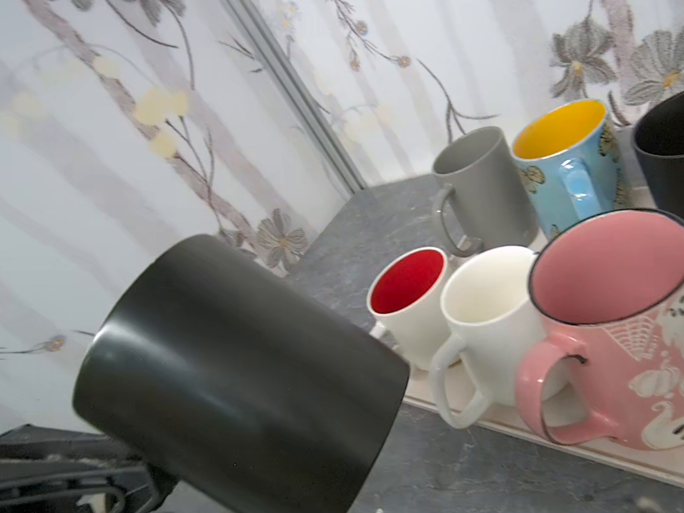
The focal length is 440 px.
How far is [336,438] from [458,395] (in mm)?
258

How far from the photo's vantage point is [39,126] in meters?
0.670

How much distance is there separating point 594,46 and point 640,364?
1.555ft

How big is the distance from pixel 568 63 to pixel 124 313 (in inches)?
23.96

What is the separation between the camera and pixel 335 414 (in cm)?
14.4

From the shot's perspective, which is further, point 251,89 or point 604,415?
point 251,89

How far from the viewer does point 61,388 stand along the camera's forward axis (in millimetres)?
665

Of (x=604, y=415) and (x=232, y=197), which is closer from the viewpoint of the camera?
(x=604, y=415)

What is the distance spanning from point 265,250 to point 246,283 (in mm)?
706

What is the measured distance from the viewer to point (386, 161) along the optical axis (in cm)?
88.3

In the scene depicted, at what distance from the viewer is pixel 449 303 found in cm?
33.2

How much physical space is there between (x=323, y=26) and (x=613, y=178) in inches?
22.90

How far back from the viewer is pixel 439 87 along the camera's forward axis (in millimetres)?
707

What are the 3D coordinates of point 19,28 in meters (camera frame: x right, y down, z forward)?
(-0.416, -0.277, 0.663)

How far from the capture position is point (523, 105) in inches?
24.93

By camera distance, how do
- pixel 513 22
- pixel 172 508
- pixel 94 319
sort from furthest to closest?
pixel 94 319 > pixel 513 22 > pixel 172 508

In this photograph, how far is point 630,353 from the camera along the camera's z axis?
0.198m

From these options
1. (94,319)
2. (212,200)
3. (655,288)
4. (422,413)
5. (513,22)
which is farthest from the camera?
(212,200)

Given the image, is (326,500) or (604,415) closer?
(326,500)

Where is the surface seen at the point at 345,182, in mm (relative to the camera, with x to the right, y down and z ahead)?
(17, -146, 957)

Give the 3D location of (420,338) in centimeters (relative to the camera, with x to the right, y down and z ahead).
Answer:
(7.2, 6.8, 38.0)

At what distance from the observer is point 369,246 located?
0.699 metres

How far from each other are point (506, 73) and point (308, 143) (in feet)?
1.393
